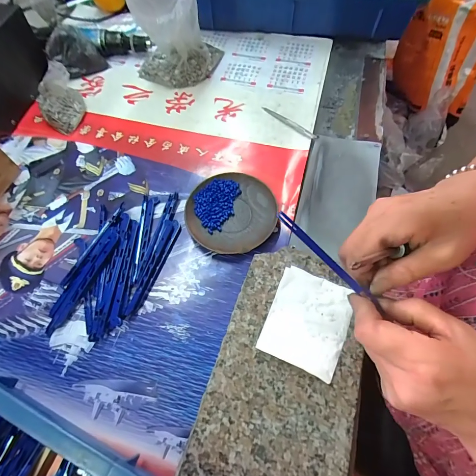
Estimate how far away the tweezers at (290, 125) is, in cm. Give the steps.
Edge pixels: (262, 107), (315, 139)
Physical size across the view ~ 9.5 cm
Apparent size = sqrt((315 - 262)**2 + (139 - 107)**2) = 62 px
Focal length ~ 290 px
Depth = focal length * physical size / apparent size = 290 * 9.5 / 62 = 44.4 cm
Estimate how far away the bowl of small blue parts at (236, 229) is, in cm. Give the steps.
Edge pixels: (184, 213), (278, 213)
Physical size across the view ~ 12.0 cm
Apparent size = 278 - 184 = 94 px
Depth = focal length * physical size / apparent size = 290 * 12.0 / 94 = 37.0 cm
